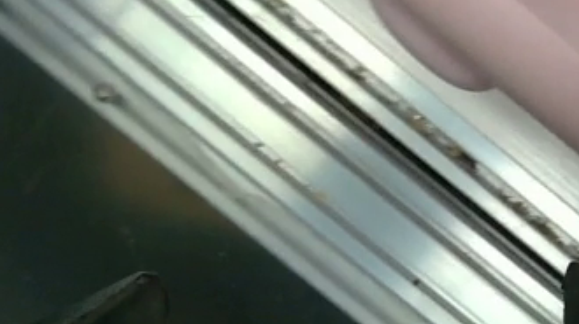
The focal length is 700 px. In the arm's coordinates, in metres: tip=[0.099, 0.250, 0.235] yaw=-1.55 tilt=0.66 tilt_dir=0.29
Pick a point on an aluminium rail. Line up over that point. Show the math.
Aluminium rail: at (348, 137)
Going straight down, the gripper lands at: (464, 130)
Error right in the image ≈ -0.061 m
Error up in the image ≈ -0.005 m
Image right, in the arm's axes = (cos(yaw), sin(yaw)) = (cos(-1.55), sin(-1.55)) = (0.021, -1.000)
Image up, in the arm's axes = (-sin(yaw), cos(yaw)) = (1.000, 0.021)
Move = error right * image right + error up * image up = -0.061 * (0.021, -1.000) + (-0.005) * (1.000, 0.021) = (-0.006, 0.061) m
Goal = tip + move = (0.099, 0.250) + (-0.006, 0.061) = (0.093, 0.311) m
Length of the move = sqrt((-0.006)^2 + 0.061^2) = 0.061 m
Already lined up (within 0.02 m)? 0.061 >= 0.02, so no
